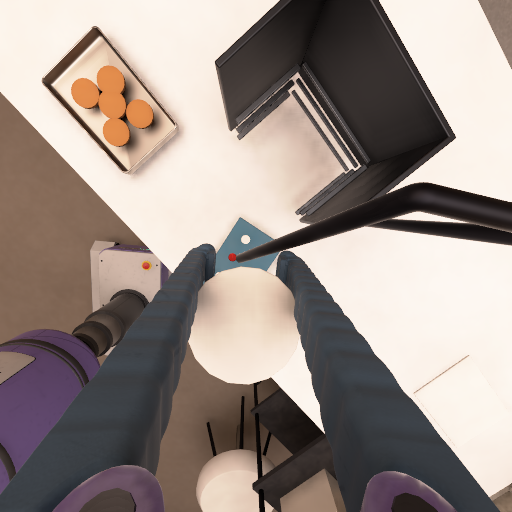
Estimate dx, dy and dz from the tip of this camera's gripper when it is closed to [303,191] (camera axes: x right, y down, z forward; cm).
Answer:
(12.0, -15.8, 21.0)

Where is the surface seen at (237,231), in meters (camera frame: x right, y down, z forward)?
(-0.041, -0.055, 0.511)

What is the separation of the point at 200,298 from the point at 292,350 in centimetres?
9.1

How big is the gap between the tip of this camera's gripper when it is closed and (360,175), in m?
0.261

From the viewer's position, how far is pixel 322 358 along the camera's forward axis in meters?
0.104

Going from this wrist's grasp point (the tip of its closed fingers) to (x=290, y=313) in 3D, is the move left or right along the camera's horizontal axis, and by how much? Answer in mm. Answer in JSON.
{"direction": "right", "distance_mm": 43}

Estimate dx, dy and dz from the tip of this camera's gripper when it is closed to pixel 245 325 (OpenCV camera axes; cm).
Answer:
(0.4, 4.7, -10.7)

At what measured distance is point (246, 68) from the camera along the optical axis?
10.47 inches

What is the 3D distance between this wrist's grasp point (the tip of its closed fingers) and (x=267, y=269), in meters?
0.234

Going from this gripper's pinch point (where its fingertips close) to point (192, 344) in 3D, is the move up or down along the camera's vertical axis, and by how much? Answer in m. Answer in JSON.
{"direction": "down", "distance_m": 0.061}

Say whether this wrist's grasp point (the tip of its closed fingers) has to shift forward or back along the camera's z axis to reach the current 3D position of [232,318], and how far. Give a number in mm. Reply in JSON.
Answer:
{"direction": "back", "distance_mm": 107}

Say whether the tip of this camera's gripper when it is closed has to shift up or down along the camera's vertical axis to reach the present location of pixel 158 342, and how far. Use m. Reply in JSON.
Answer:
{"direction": "down", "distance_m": 0.021}

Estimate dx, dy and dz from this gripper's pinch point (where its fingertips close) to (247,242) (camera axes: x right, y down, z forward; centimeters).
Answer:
(-0.6, -4.3, 21.1)

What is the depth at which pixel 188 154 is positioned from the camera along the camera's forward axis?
1.597 feet

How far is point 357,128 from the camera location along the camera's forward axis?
368 millimetres

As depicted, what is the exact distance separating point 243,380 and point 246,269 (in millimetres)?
93

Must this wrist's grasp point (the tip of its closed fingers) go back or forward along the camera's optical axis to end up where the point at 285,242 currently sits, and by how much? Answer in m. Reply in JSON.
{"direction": "back", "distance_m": 0.093}

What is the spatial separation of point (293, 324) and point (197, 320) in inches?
3.25

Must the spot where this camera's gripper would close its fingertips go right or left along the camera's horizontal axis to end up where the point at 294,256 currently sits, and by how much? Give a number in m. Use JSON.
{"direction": "right", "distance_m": 0.062}

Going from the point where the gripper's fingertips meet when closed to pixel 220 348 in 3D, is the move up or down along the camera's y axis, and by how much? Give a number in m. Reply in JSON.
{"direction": "down", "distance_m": 0.065}
